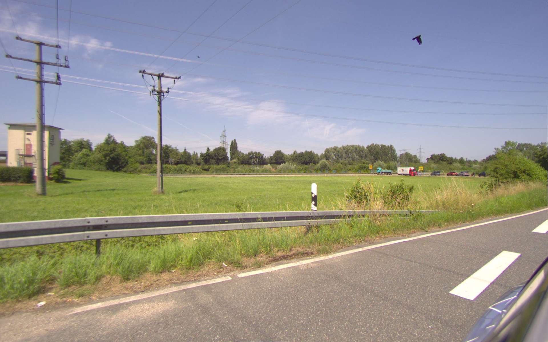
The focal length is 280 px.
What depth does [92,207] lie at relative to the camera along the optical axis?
2113 cm

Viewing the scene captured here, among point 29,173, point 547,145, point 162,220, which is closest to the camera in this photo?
point 162,220

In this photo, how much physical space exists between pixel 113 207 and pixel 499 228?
21505 mm

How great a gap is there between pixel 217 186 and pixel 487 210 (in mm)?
37389

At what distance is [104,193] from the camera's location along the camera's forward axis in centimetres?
3550

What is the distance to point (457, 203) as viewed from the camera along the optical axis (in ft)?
29.3

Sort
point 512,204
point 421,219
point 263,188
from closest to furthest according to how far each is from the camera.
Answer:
point 421,219 → point 512,204 → point 263,188

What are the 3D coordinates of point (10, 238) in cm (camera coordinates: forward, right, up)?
(1196, -1097, -286)

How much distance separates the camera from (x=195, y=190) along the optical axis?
38821 millimetres

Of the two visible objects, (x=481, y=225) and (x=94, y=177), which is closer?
(x=481, y=225)

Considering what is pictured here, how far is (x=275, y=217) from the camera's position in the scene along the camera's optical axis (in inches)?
663

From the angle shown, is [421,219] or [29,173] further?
[29,173]

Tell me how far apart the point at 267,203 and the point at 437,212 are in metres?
15.4

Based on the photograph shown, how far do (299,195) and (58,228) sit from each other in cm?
2026

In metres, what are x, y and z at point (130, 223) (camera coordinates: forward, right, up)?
(14.93, -7.35, -2.81)

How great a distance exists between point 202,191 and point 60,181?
118 feet

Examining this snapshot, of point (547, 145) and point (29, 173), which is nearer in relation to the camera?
point (29, 173)

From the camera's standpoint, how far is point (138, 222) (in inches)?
601

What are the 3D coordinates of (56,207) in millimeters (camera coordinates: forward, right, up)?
(20953, -15819, -2830)

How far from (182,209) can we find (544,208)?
18.8m

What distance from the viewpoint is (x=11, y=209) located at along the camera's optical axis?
19.9m

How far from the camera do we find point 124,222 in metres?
15.0

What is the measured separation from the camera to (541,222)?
8.15m
